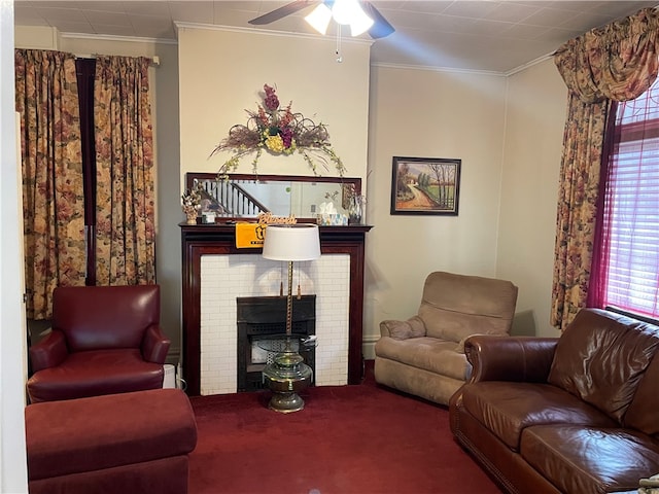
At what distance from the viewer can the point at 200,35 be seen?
3.49m

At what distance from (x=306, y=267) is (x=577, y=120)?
2.21 m

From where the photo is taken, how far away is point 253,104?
3.64 m

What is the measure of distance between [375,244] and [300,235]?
1426 mm

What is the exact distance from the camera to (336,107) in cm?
378

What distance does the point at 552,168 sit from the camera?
3.91 meters

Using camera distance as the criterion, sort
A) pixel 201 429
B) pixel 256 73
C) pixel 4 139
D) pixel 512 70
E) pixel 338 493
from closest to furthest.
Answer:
pixel 4 139
pixel 338 493
pixel 201 429
pixel 256 73
pixel 512 70

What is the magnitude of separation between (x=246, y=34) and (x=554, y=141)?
8.33 feet

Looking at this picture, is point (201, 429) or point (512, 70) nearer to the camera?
point (201, 429)

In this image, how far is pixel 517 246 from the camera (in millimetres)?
4387

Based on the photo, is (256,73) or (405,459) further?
(256,73)

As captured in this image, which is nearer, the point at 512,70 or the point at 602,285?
the point at 602,285

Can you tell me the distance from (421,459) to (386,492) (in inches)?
15.6

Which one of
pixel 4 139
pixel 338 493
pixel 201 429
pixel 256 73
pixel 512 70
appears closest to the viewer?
pixel 4 139

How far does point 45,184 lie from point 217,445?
7.63 ft

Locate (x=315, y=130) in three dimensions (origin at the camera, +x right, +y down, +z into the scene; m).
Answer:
(-0.11, -0.90, 3.73)

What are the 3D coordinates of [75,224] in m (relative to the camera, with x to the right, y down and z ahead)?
(-1.94, -0.17, 3.71)

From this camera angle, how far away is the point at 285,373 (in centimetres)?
334

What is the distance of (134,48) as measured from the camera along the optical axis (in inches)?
150

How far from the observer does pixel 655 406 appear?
223 centimetres

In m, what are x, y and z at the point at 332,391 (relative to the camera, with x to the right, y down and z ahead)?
(0.02, 1.10, 3.67)

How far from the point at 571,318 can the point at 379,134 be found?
2.20 meters

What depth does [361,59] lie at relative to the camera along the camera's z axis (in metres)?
3.78
